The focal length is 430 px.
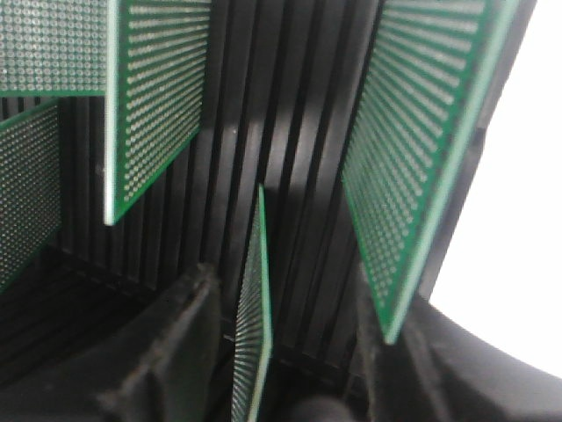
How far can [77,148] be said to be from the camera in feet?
0.592

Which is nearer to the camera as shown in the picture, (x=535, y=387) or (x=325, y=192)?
(x=535, y=387)

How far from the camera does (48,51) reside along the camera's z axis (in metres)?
0.141

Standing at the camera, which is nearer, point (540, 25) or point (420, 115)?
point (420, 115)

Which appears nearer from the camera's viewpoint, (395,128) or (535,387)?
(535,387)

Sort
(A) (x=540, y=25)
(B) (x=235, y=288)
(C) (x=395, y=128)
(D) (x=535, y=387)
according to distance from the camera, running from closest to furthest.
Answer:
1. (D) (x=535, y=387)
2. (C) (x=395, y=128)
3. (A) (x=540, y=25)
4. (B) (x=235, y=288)

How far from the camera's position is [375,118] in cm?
11.2

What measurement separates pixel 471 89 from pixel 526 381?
0.044 metres

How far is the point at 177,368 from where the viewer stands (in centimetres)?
8.3

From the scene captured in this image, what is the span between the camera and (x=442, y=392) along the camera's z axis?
6.7 centimetres

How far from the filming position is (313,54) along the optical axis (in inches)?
5.38

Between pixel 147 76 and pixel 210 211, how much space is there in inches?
3.18

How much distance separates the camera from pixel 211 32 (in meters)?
0.145

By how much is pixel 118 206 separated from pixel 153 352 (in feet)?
0.103

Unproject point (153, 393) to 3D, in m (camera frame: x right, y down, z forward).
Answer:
(-0.021, 0.033, 0.070)

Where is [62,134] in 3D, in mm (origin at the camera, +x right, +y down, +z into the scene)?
(-91, -24, 181)

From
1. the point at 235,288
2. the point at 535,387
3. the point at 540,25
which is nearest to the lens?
the point at 535,387

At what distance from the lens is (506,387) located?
63mm

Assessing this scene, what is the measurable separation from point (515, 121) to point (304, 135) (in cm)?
7.2

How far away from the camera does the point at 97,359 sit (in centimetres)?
7.1

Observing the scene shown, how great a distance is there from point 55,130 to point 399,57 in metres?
0.145

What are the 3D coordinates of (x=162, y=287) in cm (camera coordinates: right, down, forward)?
(-5.1, 4.2, 18.7)

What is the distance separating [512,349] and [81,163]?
18.7cm
